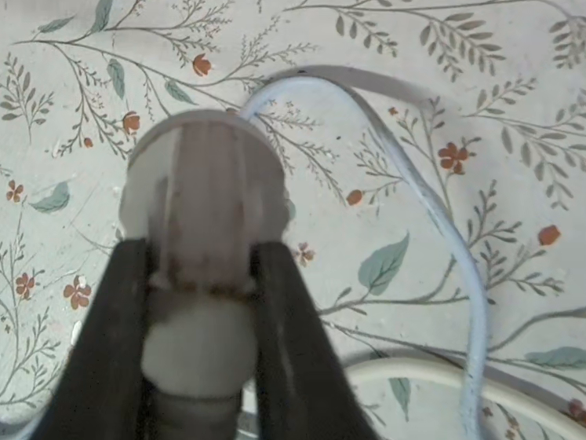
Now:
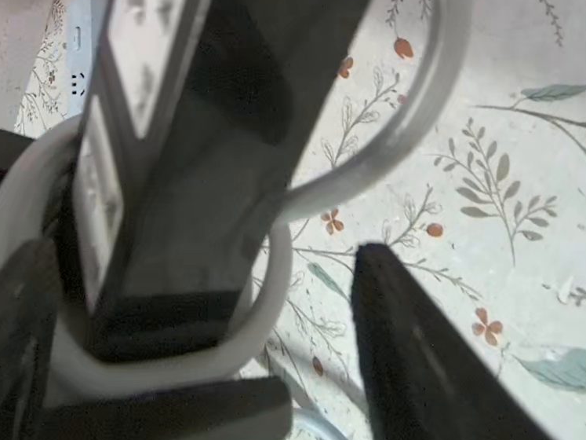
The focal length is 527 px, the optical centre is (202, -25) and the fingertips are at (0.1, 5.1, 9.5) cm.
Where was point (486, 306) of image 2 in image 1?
[14, 178]
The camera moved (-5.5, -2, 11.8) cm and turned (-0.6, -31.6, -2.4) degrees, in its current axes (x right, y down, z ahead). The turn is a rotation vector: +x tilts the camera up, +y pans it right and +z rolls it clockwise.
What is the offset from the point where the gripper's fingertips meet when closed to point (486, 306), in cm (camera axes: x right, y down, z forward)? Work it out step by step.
Same point in image 1: (14, 178)
Lens distortion: small
With the camera's turn undone = (14, 178) rotated by (0.6, 31.6, 2.4) degrees = (306, 162)
Parallax in x = 306 − 486 = -180 px
Pixels from centre = 306 − 202 = 104 px
Depth = (focal length × move right − pixels from centre × move ahead) ÷ parallax = (527 × (-5.5) − 104 × 11.8) ÷ (-180) = (-2898.5 − 1227.2) ÷ (-180) = -4125.7 ÷ (-180) = 22.9 cm
Right of the camera ≈ 12.4 cm
Down from the camera ≈ 13.4 cm
Offset = (right, down, depth) − fingertips = (12.4, 13.4, 22.9) − (0.1, 5.1, 9.5) = (12.3, 8.3, 13.4) cm
Is that point where the fingertips would close? no
